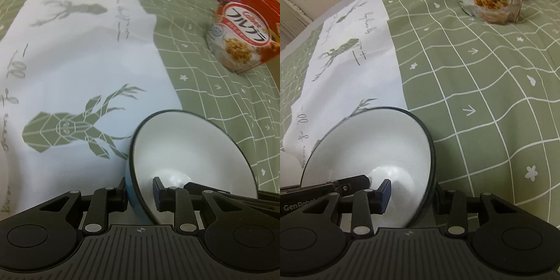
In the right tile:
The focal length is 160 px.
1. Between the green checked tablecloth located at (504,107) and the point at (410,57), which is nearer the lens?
the green checked tablecloth located at (504,107)
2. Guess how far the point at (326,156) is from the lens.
0.146 m
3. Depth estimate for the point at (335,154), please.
0.150 m
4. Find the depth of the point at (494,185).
0.155 m
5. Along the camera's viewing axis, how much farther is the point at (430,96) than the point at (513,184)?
0.076 m
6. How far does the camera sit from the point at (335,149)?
0.148 m
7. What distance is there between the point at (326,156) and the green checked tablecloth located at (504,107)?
0.205 m
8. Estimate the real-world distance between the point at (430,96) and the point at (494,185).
0.136 m
